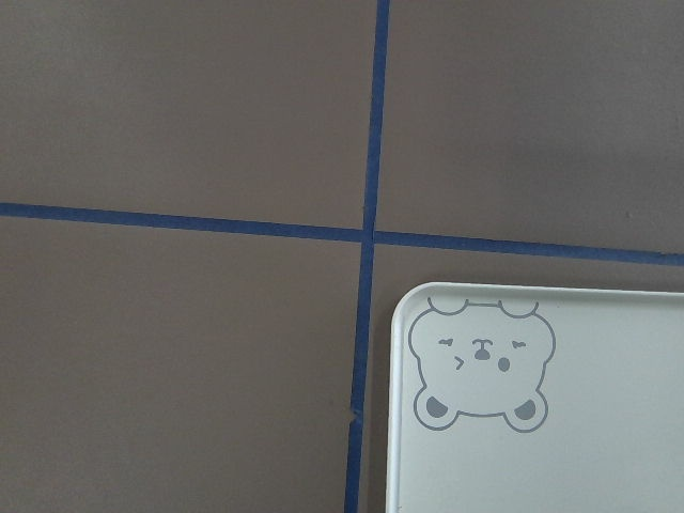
Operator: The point at (345, 243): more than 84cm from the lens or not?
Robot: No.
Operator: depth of the point at (350, 268)
Report lengths in centimetres. Leave out the unit.
Robot: 38.1
Operator: How much distance separates the camera from the point at (19, 263) in centimetres? Leave out the unit.
Robot: 37.0
Operator: Between the point at (128, 39) and the point at (350, 268), how far is it in centimetres? Leave out the unit.
Robot: 25.0
Operator: Depth to the point at (128, 39), please. Report lengths in centimetres. Leave out the unit.
Robot: 38.9
Operator: Estimate, in the real 3D scene, the distance from the point at (55, 273) to the point at (235, 96). Report lengths in centimetres. Leave out the unit.
Robot: 19.1
Operator: So how far away from us is the point at (72, 336) in this picture in centimetres? Leave out the unit.
Robot: 36.7
Operator: What's the spatial distance between the point at (19, 263) and the point at (345, 243) in centimetres? Leave out the unit.
Robot: 24.4
